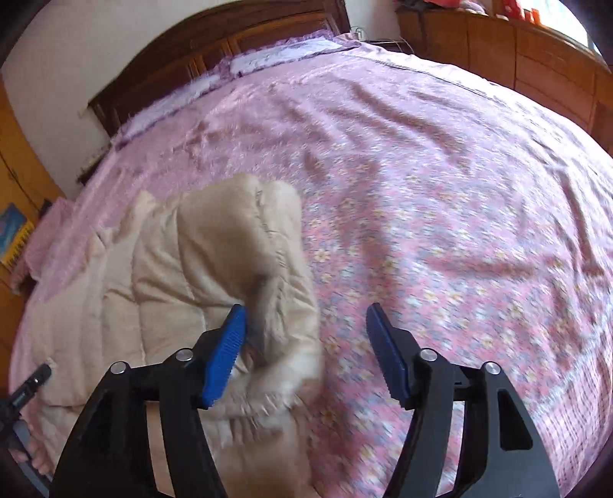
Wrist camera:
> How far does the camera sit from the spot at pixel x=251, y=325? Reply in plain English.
10.8 cm from the camera.
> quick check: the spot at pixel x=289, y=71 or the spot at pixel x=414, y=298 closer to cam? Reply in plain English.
Pretty sure it's the spot at pixel x=414, y=298.
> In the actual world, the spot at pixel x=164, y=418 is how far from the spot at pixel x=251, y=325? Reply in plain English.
Close to 6.8 cm.
